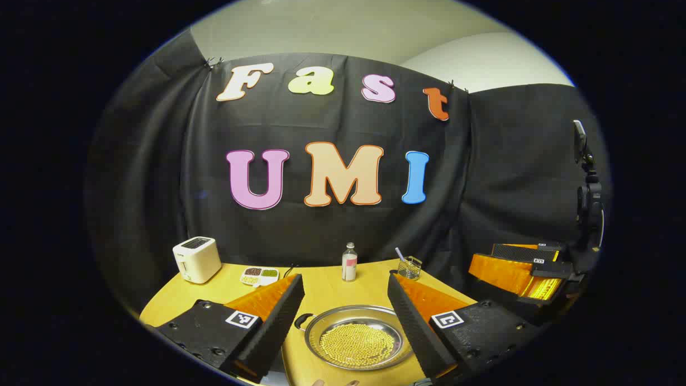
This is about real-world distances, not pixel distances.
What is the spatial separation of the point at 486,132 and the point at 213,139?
1.38 metres

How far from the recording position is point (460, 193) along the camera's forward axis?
2.682 feet

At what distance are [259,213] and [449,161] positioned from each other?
0.96 metres

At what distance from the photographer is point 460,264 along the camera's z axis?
2.659 ft

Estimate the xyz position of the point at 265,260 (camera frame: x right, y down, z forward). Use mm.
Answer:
(-373, 361, 736)

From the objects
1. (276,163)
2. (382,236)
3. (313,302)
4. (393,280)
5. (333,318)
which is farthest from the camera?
(382,236)

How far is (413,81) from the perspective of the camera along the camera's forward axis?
2.466 ft

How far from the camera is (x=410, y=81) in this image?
2.463 feet

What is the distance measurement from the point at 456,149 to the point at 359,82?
622mm

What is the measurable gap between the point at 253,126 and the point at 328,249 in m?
0.73

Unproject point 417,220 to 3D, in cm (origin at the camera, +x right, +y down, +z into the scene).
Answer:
(37.6, 15.5, 83.7)

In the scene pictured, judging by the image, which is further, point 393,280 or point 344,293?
point 344,293

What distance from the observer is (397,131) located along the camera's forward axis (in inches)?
29.97

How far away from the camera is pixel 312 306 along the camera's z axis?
45.7cm

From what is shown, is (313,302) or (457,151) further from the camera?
(457,151)

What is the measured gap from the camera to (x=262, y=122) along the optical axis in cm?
69.4

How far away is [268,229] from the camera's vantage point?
0.73 meters

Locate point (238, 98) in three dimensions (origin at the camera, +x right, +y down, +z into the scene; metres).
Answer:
(-0.528, -0.544, 0.667)

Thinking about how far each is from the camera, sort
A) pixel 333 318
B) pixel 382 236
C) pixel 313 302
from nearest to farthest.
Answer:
pixel 333 318, pixel 313 302, pixel 382 236

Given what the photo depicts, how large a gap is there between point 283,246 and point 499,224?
41.24 inches

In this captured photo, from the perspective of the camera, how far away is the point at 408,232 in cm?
84.0

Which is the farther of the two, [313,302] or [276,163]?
[276,163]

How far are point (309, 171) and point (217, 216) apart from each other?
0.52m
